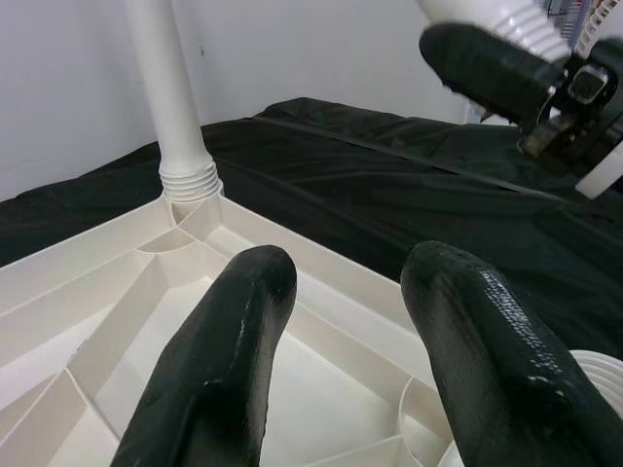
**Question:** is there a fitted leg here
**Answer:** yep

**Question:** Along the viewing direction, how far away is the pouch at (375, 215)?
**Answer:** The camera can't see the pouch from here.

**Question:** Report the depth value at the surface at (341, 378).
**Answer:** 26.7 cm

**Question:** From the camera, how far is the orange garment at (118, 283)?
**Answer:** There isn't an orange garment in this view.

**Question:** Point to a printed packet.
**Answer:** I'd need a view that shows the printed packet, and this one doesn't.

